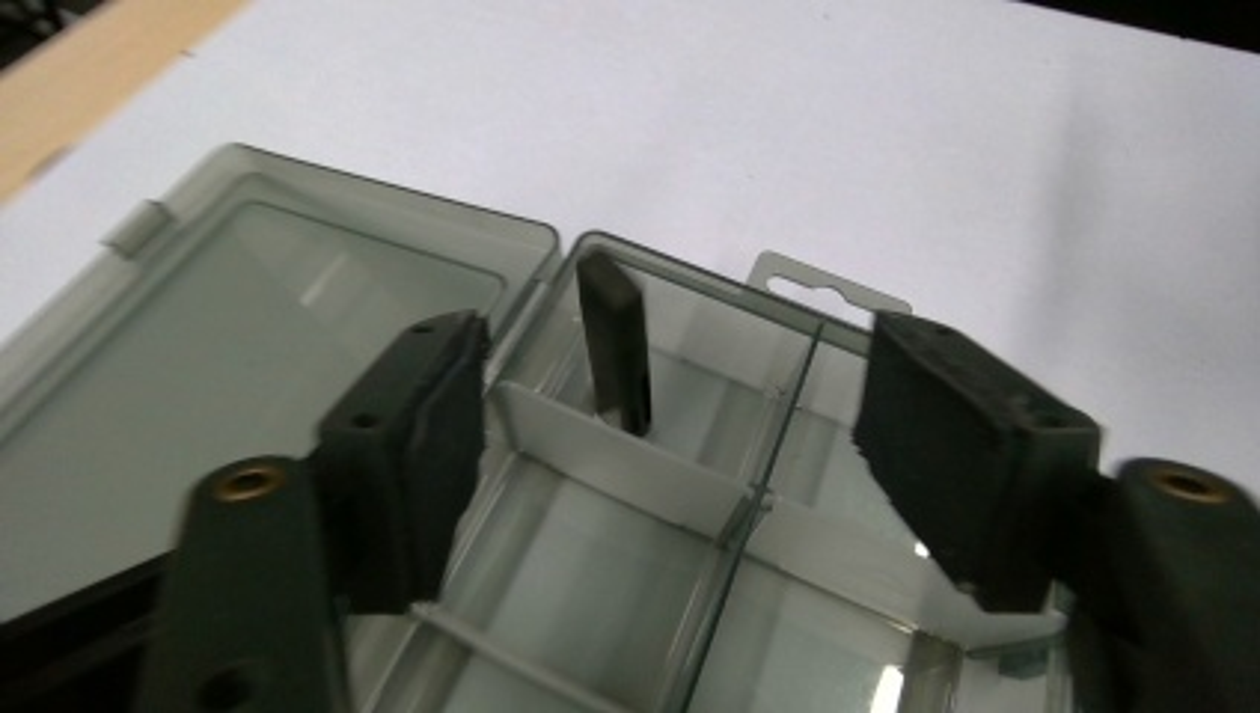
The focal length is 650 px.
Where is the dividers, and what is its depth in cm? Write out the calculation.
Location: (640, 482)
Edges: (504, 415), (730, 513)
Size in pixels = √((730 − 504)² + (513 − 415)²) = 246 px
True size ≈ 5.9 cm
Depth = focal length × true size / size in pixels = 650 × 5.9 / 246 = 15.6 cm
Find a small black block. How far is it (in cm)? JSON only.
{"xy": [616, 343], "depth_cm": 14.8}
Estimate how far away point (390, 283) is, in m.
0.201
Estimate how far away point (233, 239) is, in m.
0.207
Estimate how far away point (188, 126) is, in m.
0.237
